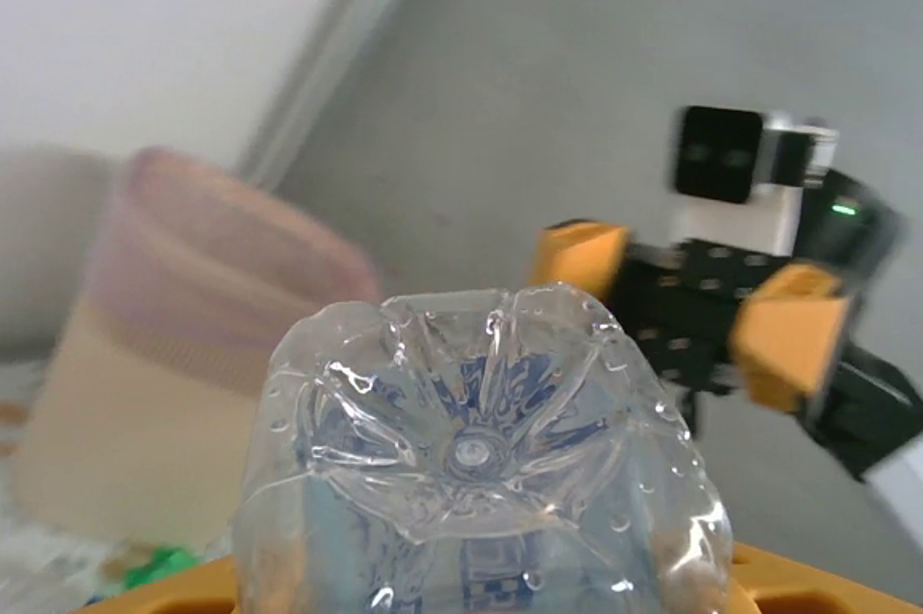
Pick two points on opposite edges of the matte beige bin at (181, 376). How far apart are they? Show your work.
True size ≈ 37.3 cm
Opposite edges: (99, 536), (269, 196)
Apparent size = √((269 − 99)² + (536 − 196)²) = 380 px
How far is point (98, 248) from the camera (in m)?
0.483
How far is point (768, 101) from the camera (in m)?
0.740
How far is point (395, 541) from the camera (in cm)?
6.0
